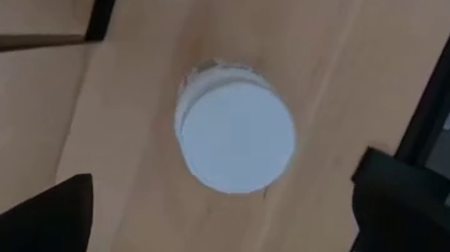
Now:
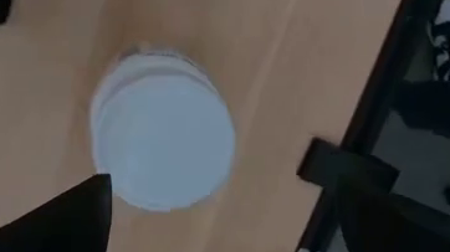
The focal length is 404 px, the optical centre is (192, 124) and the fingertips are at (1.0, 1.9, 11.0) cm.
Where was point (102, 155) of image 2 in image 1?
[187, 152]
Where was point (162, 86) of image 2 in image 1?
[237, 91]
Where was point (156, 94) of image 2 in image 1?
[232, 98]
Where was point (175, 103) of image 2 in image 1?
[247, 105]
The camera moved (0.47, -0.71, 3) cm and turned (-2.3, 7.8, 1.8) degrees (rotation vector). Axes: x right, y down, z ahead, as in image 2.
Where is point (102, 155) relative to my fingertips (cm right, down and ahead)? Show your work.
Match in image 1: (187, 152)
Lens distortion: small
With the camera's turn undone = (187, 152) rotated by (2.3, -7.8, -1.8) degrees = (132, 137)
Parallax in x = 132 - 102 = 30 px
Pixels from centre = 132 - 192 = -60 px
Depth = (focal length * move right - pixels from centre * move ahead) / parallax = (404 * 0.47 - (-60) * 3) / 30 = (189.88 - (-180)) / 30 = 369.88 / 30 = 12.3 cm
Right of the camera = (x - centre x) * depth / focal length = (102 - 192) * 12.3 / 404 = -2.7 cm
Down from the camera = (y - centre y) * depth / focal length = (155 - 124) * 12.3 / 404 = 0.9 cm
Offset = (right, down, depth) - fingertips = (-2.7, 0.9, 12.3) - (1.0, 1.9, 11.0) = (-3.7, -1.0, 1.3) cm
Would closing now pinch that exact spot? no
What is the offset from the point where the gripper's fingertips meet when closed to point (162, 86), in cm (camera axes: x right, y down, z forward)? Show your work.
Match in image 1: (237, 91)
Lens distortion: small
With the camera's turn undone = (237, 91) rotated by (2.3, -7.8, -1.8) degrees = (181, 74)
Parallax in x = 181 - 162 = 19 px
Pixels from centre = 181 - 192 = -11 px
Depth = (focal length * move right - pixels from centre * move ahead) / parallax = (404 * 0.47 - (-11) * 3) / 19 = (189.88 - (-33)) / 19 = 222.88 / 19 = 11.7 cm
Right of the camera = (x - centre x) * depth / focal length = (162 - 192) * 11.7 / 404 = -0.9 cm
Down from the camera = (y - centre y) * depth / focal length = (86 - 124) * 11.7 / 404 = -1.1 cm
Offset = (right, down, depth) - fingertips = (-0.9, -1.1, 11.7) - (1.0, 1.9, 11.0) = (-1.9, -3.0, 0.7) cm
Would closing now pinch that exact spot? no
